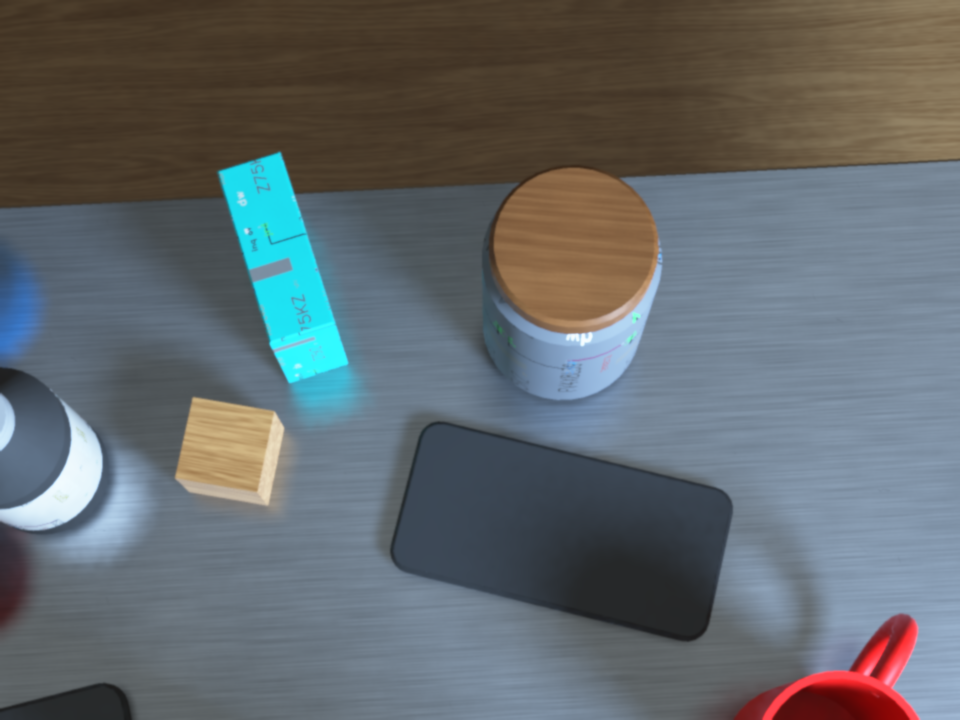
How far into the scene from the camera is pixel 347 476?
792 millimetres

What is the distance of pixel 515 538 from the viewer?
2.547 feet

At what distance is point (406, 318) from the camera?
810mm

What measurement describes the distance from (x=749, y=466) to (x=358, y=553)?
0.602ft

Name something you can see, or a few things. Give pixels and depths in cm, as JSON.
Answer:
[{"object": "mug", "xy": [847, 687], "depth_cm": 70.4}, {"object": "phone", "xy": [562, 531], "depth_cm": 77.7}]

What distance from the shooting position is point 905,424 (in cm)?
79.6

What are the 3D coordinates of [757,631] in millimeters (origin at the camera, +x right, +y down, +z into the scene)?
(125, 122, 774)

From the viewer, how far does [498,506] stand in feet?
2.559

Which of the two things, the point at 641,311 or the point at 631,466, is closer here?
the point at 641,311

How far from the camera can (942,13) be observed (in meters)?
1.531

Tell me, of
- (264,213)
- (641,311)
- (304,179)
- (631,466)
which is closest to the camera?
(641,311)

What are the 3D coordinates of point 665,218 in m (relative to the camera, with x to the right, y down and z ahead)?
(0.088, -0.067, 0.821)

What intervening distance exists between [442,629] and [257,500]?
102 mm

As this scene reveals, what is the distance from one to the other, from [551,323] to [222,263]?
0.206 meters

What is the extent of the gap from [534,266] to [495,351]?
99mm

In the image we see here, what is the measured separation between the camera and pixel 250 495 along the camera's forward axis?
766 mm

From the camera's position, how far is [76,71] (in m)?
1.523

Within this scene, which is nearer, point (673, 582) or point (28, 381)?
point (28, 381)
